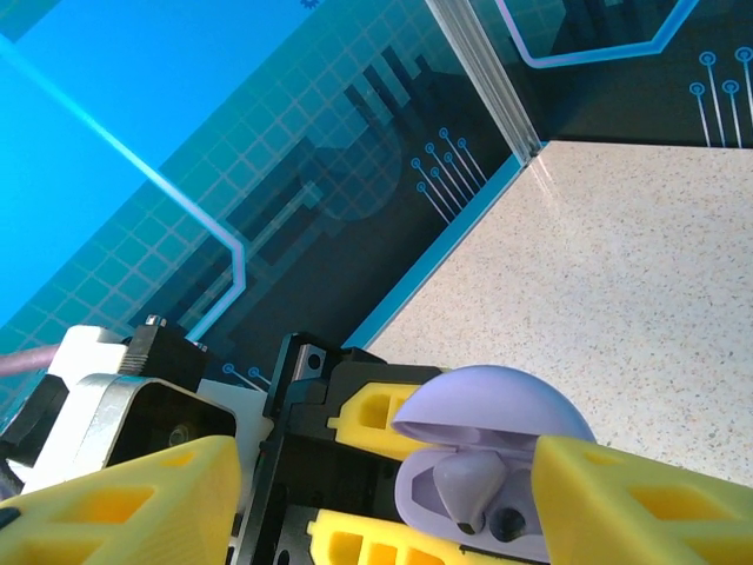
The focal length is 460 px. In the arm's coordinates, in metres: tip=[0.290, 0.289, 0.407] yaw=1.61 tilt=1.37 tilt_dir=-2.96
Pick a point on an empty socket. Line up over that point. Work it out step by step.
Empty socket: at (508, 522)
Spot straight below the gripper: (449, 505)
Offset right in the picture: about 0.010 m
Offset up in the picture: about -0.002 m
Picture right, in the arm's axes = (cos(yaw), sin(yaw)) = (cos(1.61), sin(1.61)) = (-0.039, 0.999)
Picture up, in the arm's axes = (-sin(yaw), cos(yaw)) = (-0.999, -0.039)
Move = offset right * picture right + offset up * picture up = 0.010 * (-0.039, 0.999) + (-0.002) * (-0.999, -0.039) = (0.002, 0.010) m
New position = tip + move = (0.290, 0.289) + (0.002, 0.010) = (0.292, 0.299) m
Distance to move = sqrt(0.002^2 + 0.010^2) = 0.010 m
Already lined up (within 0.02 m)? 0.010 < 0.02, so yes
